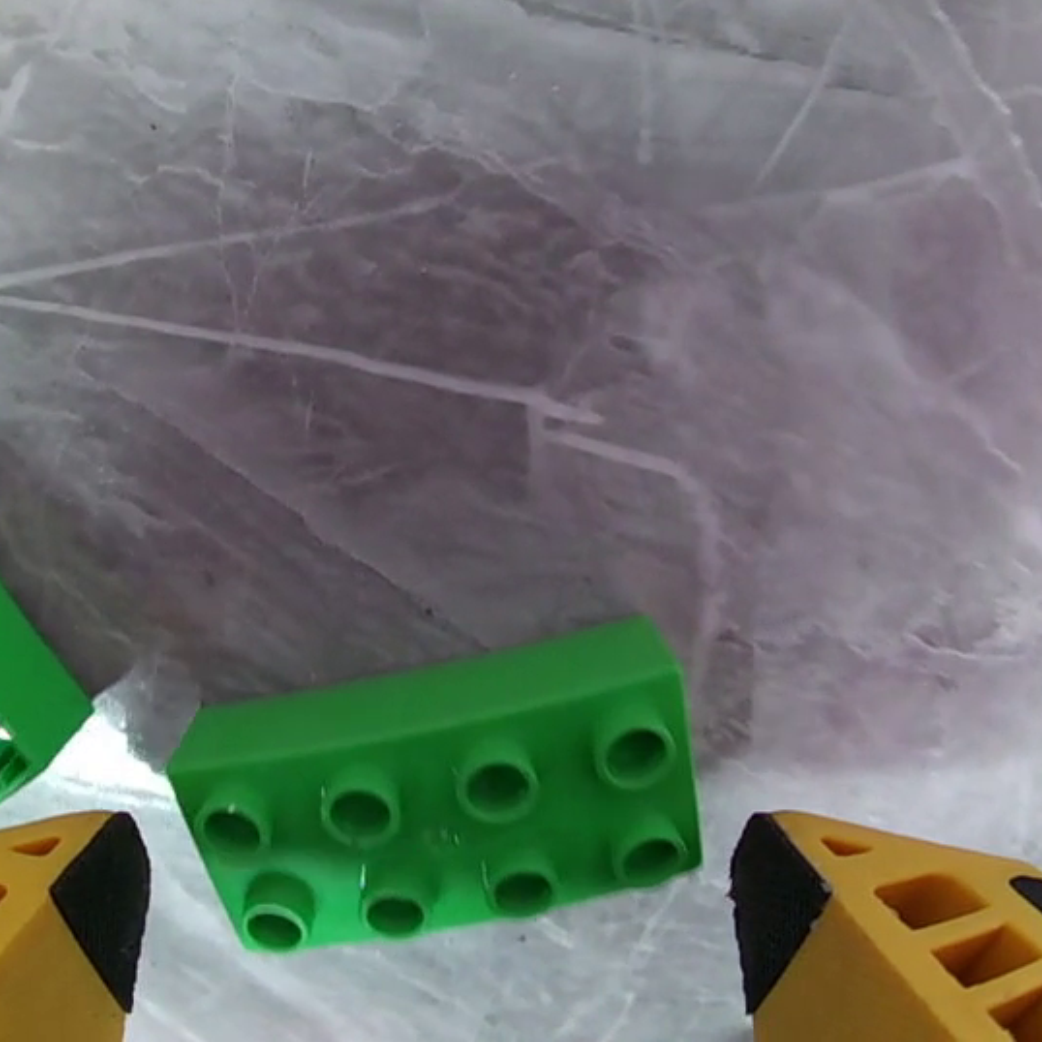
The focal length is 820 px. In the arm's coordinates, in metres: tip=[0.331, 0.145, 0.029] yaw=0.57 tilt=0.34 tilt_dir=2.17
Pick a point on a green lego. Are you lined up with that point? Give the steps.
Green lego: at (500, 787)
Where the gripper would land: (452, 863)
Gap right in the image ≈ 0.005 m
Gap up in the image ≈ 0.012 m
Image right, in the arm's axes = (cos(yaw), sin(yaw)) = (cos(0.57), sin(0.57)) = (0.842, 0.540)
Image up, in the arm's axes = (-sin(yaw), cos(yaw)) = (-0.540, 0.842)
Move = gap right × image right + gap up × image up = 0.005 × (0.842, 0.540) + 0.012 × (-0.540, 0.842) = (-0.002, 0.013) m
Target = tip + move = (0.331, 0.145) + (-0.002, 0.013) = (0.329, 0.158) m
Distance to move = √((-0.002)² + 0.013²) = 0.013 m
Lined up (within 0.02 m)? 0.013 < 0.02, so yes
